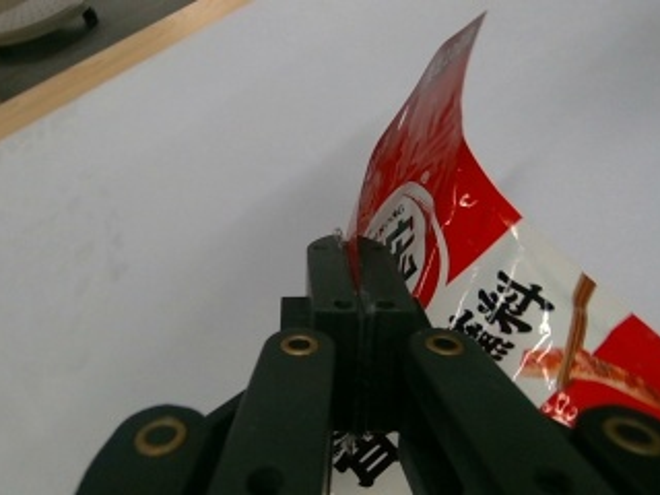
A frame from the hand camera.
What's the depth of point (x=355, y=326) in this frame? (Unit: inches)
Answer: around 3.3 inches
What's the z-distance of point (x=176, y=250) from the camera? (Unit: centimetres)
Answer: around 25.8 centimetres
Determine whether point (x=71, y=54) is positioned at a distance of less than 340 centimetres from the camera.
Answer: yes
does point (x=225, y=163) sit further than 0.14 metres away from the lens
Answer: yes
